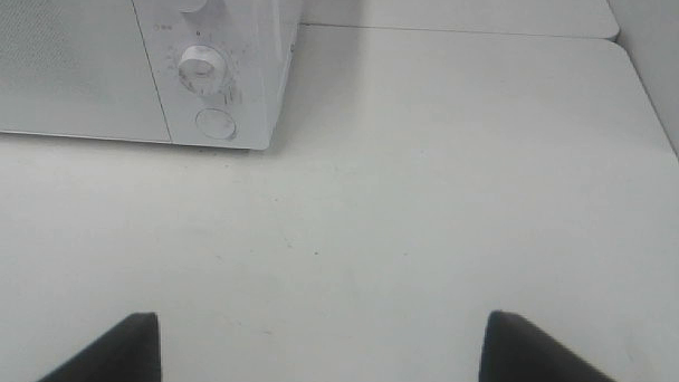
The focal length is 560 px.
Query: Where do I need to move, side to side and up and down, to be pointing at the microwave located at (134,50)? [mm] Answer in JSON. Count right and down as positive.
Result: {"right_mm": -143, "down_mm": -29}
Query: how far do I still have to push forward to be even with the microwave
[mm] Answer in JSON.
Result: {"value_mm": 370}
